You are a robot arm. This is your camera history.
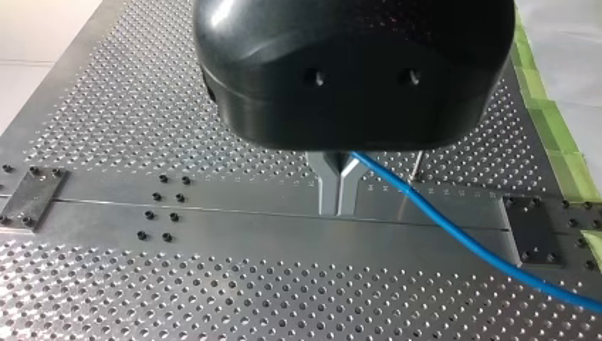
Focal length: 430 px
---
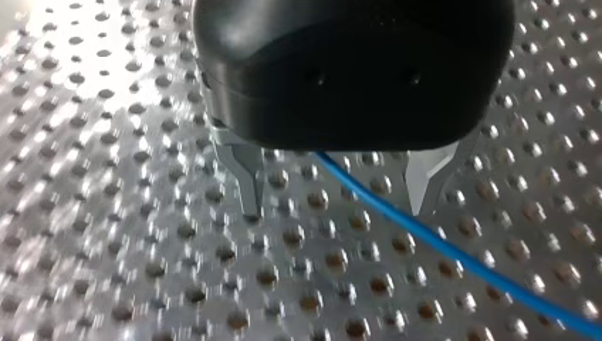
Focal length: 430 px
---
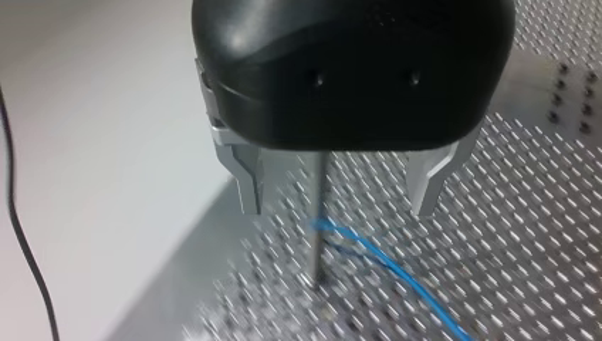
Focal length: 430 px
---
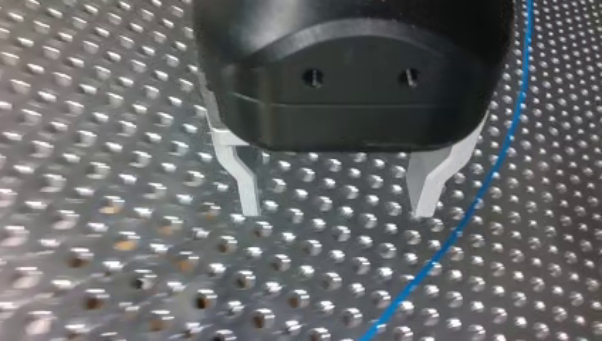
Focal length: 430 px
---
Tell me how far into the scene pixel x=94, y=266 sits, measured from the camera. 187 mm.
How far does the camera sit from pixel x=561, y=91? 384 mm.
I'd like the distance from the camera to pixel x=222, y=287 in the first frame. 477 mm.
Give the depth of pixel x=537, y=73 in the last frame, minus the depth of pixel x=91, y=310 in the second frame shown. 215 mm.
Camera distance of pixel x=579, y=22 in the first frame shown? 885 mm.
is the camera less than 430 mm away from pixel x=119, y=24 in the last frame Yes.
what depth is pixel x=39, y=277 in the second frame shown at 176 mm.
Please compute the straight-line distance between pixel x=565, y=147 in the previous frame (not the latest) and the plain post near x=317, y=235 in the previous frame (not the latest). 296 mm.
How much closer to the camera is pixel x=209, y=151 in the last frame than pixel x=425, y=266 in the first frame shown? 266 mm.
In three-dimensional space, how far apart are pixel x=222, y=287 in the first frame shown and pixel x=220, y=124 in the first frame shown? 273 mm.
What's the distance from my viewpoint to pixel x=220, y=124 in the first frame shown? 653 mm.
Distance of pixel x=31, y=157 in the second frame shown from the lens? 201 mm.
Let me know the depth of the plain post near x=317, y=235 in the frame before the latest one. 284 mm.
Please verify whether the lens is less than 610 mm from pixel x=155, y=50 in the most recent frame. Yes.
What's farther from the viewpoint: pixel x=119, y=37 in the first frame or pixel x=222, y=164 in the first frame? Pixel x=119, y=37 in the first frame.
